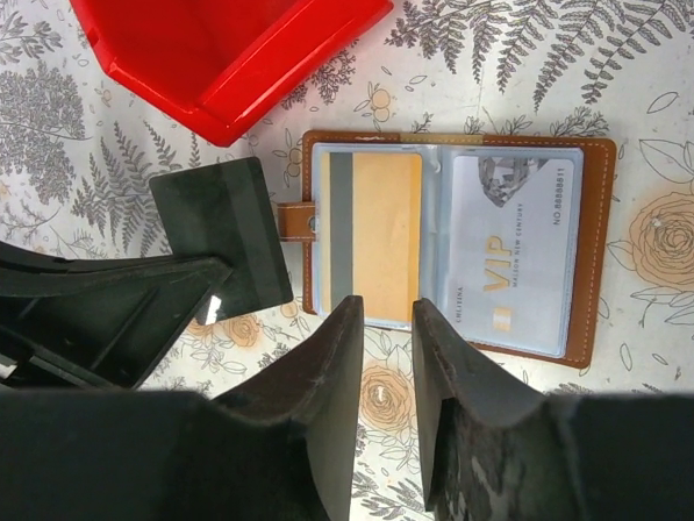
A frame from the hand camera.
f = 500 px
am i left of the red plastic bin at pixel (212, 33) nope
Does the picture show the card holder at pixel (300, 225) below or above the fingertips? above
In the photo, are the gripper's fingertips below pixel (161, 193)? yep
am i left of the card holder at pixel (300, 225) nope
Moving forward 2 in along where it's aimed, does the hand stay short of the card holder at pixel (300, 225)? yep
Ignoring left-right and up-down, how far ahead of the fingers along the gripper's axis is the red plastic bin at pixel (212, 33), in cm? 19.9
